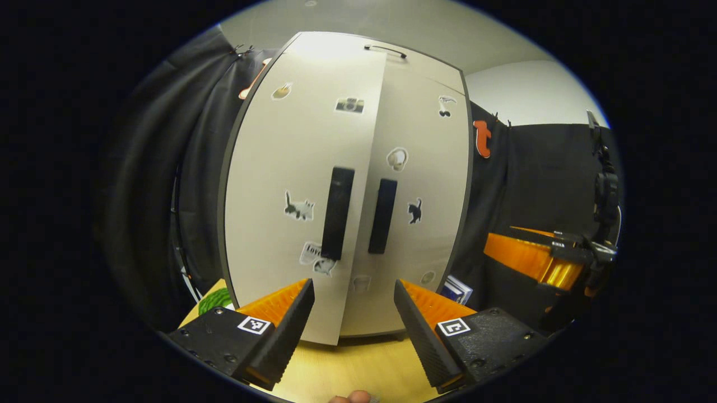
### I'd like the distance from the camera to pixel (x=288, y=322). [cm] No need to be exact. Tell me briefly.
Close to 7 centimeters.

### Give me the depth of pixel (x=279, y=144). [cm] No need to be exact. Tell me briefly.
The depth is 24 centimeters.

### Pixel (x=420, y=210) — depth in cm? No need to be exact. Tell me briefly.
Around 31 centimeters.

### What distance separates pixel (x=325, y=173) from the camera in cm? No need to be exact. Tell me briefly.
Its depth is about 24 centimeters.

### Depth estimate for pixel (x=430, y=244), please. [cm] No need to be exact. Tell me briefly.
About 33 centimeters from the camera.

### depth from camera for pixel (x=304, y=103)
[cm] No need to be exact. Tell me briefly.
Roughly 23 centimeters.

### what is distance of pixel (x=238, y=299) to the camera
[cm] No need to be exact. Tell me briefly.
27 centimeters or so.

